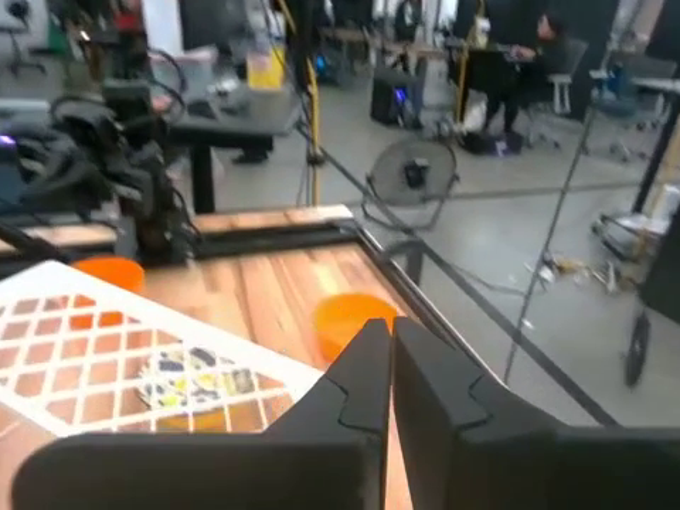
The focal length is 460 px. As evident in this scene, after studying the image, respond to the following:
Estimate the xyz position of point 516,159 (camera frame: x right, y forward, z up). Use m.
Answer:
(1.755, 4.546, 0.950)

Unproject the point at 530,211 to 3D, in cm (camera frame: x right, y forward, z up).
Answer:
(143.8, 344.4, 32.5)

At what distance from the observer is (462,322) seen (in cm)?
216.1

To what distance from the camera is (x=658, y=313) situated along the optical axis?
92.52 inches

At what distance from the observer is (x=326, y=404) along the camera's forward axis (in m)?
0.065

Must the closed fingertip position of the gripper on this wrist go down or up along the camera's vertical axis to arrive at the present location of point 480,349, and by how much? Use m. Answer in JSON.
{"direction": "down", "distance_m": 0.395}

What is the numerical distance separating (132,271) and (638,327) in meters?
2.177

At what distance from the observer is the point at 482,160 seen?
4408 mm

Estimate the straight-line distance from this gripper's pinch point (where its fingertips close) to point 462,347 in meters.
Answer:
0.541

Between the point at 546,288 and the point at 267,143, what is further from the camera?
the point at 546,288

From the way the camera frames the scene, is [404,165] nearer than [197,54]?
No

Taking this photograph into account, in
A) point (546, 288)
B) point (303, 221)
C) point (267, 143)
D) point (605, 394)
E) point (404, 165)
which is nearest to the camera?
point (303, 221)

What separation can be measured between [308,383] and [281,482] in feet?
1.085

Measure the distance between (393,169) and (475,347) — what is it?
1320 millimetres

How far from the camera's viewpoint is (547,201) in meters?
3.655

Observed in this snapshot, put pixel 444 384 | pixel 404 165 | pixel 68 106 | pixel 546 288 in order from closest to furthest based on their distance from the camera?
1. pixel 444 384
2. pixel 68 106
3. pixel 546 288
4. pixel 404 165

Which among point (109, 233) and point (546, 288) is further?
point (546, 288)

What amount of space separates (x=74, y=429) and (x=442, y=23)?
5458mm

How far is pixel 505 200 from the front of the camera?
11.843 feet

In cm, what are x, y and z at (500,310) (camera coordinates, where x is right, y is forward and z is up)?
(79.8, 226.6, -27.8)

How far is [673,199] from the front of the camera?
2875 millimetres

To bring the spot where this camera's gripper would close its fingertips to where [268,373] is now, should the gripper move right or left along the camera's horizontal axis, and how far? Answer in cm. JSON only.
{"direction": "left", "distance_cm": 6.9}

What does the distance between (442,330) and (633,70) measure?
10.254ft

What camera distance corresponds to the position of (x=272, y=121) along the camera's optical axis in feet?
3.588

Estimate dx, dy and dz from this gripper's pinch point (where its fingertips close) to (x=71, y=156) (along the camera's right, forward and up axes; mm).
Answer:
(-331, 439, 136)

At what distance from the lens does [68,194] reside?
1.718 ft

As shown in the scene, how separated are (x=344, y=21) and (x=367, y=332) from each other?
6153mm
